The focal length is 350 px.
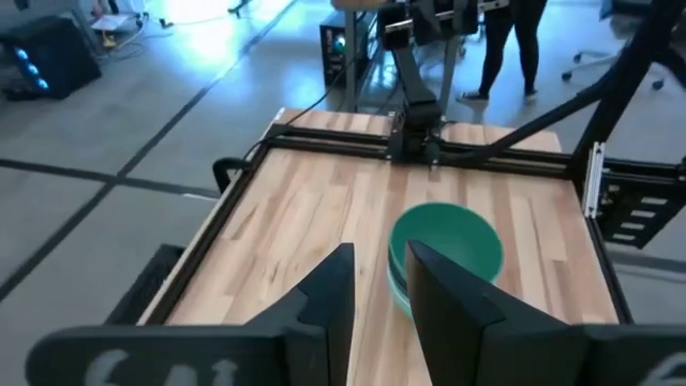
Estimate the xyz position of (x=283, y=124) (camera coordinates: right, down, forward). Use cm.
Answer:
(-17.2, -19.5, 94.7)

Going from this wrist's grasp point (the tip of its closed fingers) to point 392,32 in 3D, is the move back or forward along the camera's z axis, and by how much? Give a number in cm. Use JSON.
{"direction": "forward", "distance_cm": 41.2}

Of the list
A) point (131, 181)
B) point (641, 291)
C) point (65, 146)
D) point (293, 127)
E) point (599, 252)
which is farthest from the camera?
point (65, 146)

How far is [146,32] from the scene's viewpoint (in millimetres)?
3874

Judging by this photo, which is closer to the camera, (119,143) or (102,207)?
(102,207)

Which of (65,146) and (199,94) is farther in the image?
(199,94)

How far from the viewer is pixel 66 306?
152.9 centimetres

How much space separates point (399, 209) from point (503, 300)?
67.8 centimetres

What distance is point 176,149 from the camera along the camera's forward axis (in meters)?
2.32

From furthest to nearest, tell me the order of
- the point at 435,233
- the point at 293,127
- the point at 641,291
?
1. the point at 641,291
2. the point at 293,127
3. the point at 435,233

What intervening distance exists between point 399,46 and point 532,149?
48.8 centimetres

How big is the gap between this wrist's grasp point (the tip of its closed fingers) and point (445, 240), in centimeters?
43.4

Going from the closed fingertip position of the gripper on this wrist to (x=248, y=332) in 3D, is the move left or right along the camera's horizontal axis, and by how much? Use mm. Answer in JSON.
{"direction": "left", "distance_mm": 20}

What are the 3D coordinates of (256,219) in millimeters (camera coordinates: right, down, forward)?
(-190, 48, 733)

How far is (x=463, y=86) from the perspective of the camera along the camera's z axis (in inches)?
107.86

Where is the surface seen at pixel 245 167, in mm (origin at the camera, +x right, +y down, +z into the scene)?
(-235, -67, 812)

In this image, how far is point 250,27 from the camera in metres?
3.85

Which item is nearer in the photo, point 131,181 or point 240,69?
point 131,181

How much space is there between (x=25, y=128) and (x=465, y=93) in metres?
3.33

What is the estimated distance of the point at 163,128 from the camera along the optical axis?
2.52m

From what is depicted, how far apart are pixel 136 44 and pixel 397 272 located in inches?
169.06

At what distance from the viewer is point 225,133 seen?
242.4cm

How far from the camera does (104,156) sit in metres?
2.30

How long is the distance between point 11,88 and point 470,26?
151.50 inches

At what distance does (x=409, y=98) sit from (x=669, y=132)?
2.49 metres

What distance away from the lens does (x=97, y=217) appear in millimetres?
1909

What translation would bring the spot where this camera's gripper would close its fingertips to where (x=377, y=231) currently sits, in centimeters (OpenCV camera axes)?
(5.3, 5.1, 59.1)
